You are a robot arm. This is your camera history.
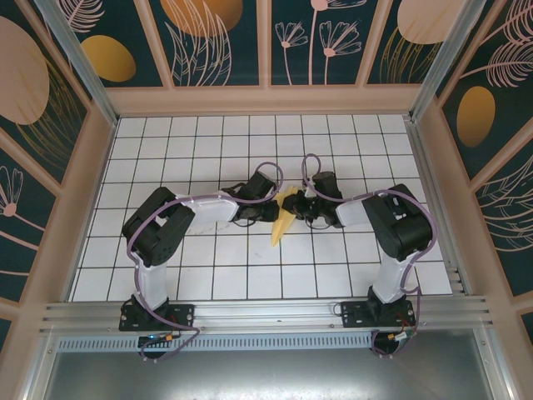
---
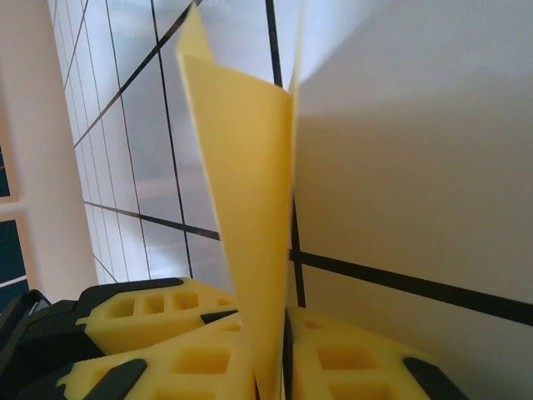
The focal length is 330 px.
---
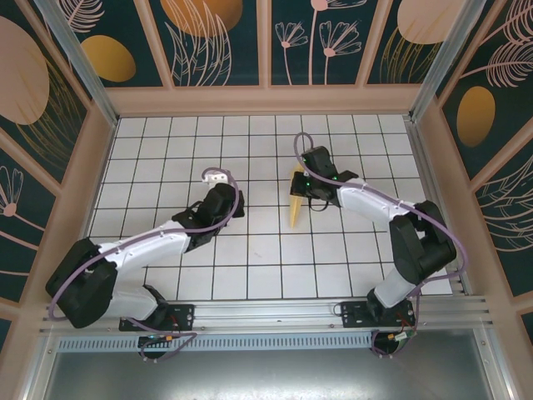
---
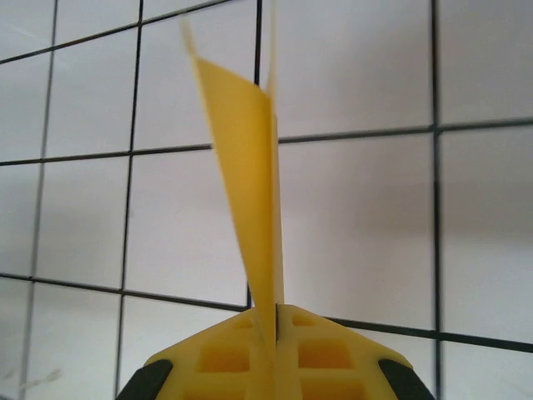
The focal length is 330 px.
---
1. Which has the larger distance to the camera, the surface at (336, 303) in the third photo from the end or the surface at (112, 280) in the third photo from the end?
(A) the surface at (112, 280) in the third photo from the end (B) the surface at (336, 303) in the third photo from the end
(A)
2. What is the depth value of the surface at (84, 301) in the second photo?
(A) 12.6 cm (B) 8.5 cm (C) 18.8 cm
(A)
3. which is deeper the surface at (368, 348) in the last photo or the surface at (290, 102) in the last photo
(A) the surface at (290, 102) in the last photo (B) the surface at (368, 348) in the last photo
(A)
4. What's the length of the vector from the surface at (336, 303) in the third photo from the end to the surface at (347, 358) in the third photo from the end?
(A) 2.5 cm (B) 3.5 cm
(A)
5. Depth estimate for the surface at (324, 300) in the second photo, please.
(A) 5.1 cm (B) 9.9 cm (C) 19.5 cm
(B)
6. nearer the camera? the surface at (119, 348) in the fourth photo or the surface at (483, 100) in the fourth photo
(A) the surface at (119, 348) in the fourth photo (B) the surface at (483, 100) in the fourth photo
(B)
